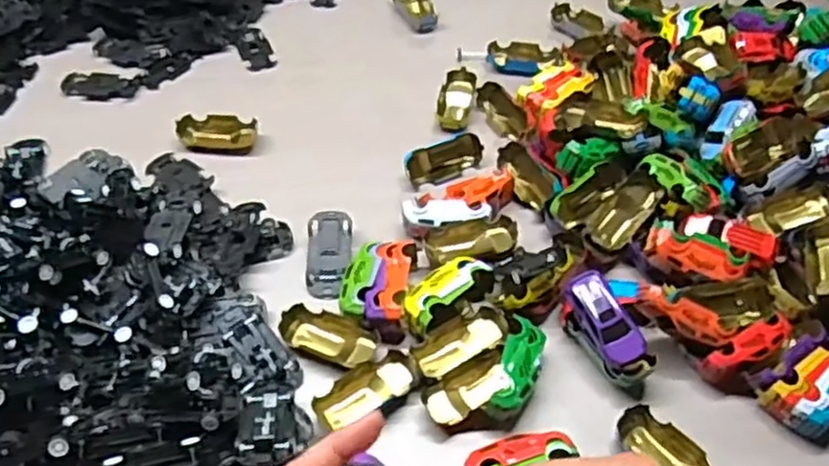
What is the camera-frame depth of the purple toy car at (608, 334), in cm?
44.8
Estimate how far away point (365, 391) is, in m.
0.435
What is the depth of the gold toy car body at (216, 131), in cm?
59.5
